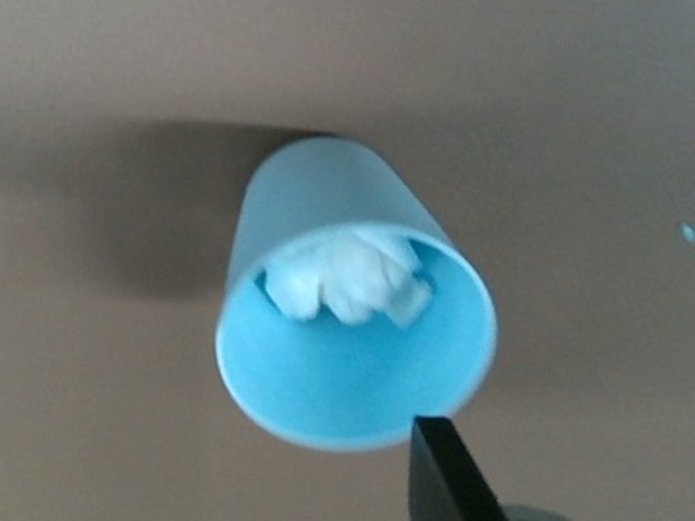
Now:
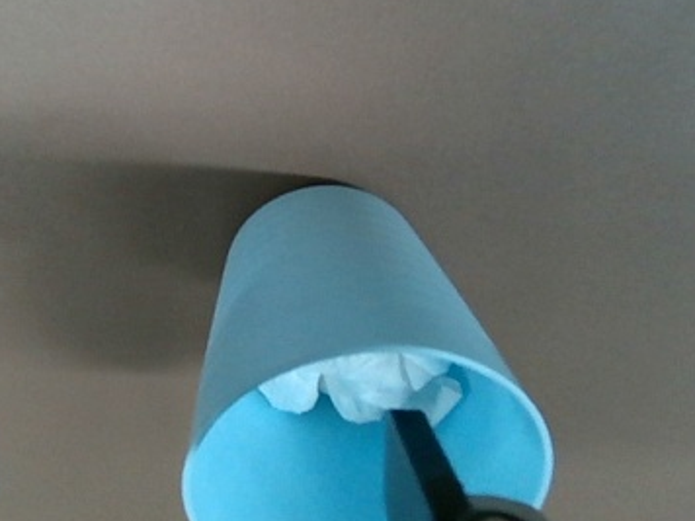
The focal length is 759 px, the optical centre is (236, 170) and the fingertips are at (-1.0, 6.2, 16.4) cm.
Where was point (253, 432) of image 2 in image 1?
[270, 334]
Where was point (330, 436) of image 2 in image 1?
[333, 339]
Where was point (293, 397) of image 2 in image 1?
[298, 302]
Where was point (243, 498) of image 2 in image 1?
[264, 376]
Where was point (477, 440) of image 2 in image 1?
[440, 333]
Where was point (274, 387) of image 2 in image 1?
[282, 293]
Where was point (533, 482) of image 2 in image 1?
[475, 354]
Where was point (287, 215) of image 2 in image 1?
[292, 158]
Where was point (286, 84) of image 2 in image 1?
[290, 56]
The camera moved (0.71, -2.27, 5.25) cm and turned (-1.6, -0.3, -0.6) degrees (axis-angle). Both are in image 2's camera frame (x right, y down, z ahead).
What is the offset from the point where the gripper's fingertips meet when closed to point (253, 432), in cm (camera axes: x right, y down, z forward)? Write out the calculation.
Match in image 1: (270, 334)
Lens distortion: small
Without the rotation = (270, 334) rotated by (1.6, 0.3, 0.6) degrees = (272, 312)
Parallax in y = 312 − 432 = -120 px
Pixels from centre = 312 − 170 = 142 px
Depth = (focal length × move down − pixels from centre × move ahead) ÷ parallax = (759 × (-2.27) − 142 × 5.25) ÷ (-120) = (-1722.93 − 745.5) ÷ (-120) = -2468.43 ÷ (-120) = 20.6 cm
Right of the camera = (x − centre x) × depth ÷ focal length = (253 − 236) × 20.6 ÷ 759 = 0.5 cm
Down from the camera = (y − centre y) × depth ÷ focal length = (432 − 170) × 20.6 ÷ 759 = 7.1 cm
From the fingertips = (right, down, depth) − fingertips = (0.5, 7.1, 20.6) − (-1.0, 6.2, 16.4) = (1.5, 0.9, 4.2) cm
Would closing now pinch that exact spot? no
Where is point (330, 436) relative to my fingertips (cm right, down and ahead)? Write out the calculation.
Match in image 1: (333, 339)
Lens distortion: small
Without the rotation = (333, 339) rotated by (1.6, 0.3, 0.6) degrees = (335, 318)
Parallax in y = 318 − 436 = -118 px
Pixels from centre = 318 − 170 = 148 px
Depth = (focal length × move down − pixels from centre × move ahead) ÷ parallax = (759 × (-2.27) − 148 × 5.25) ÷ (-118) = (-1722.93 − 777) ÷ (-118) = -2499.93 ÷ (-118) = 21.2 cm
Right of the camera = (x − centre x) × depth ÷ focal length = (330 − 236) × 21.2 ÷ 759 = 2.6 cm
Down from the camera = (y − centre y) × depth ÷ focal length = (436 − 170) × 21.2 ÷ 759 = 7.4 cm
From the fingertips = (right, down, depth) − fingertips = (2.6, 7.4, 21.2) − (-1.0, 6.2, 16.4) = (3.6, 1.2, 4.8) cm
Would closing now pinch that exact spot? no
